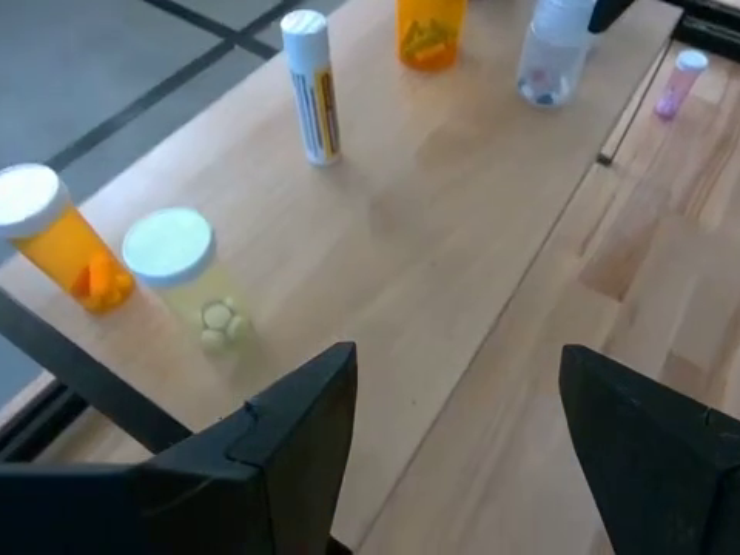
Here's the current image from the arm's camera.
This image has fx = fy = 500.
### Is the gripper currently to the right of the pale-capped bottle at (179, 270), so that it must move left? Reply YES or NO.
YES

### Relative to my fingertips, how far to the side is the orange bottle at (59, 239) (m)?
About 0.135 m left.

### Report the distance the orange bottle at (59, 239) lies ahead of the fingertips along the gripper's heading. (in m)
0.068 m along the approach axis.

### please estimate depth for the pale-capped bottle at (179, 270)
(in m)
0.149 m or so.

